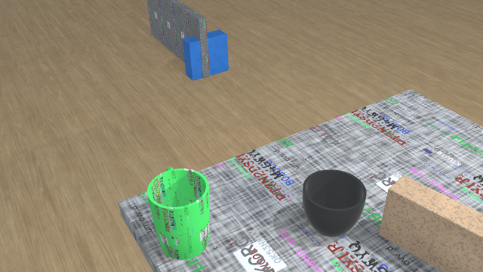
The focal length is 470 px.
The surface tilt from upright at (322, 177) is 1 degree.
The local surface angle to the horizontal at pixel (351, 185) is 87 degrees.
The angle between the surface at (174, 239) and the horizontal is 86 degrees.
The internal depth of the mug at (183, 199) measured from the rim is 9cm.
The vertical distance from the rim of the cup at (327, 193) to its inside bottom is 6cm.
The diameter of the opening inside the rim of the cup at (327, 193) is 7cm.
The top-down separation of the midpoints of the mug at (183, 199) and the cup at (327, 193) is 20cm.
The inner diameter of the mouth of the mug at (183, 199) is 7cm.
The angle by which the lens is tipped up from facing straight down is 55 degrees.
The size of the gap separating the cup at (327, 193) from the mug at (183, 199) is 12cm.
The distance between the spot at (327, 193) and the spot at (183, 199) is 20cm.
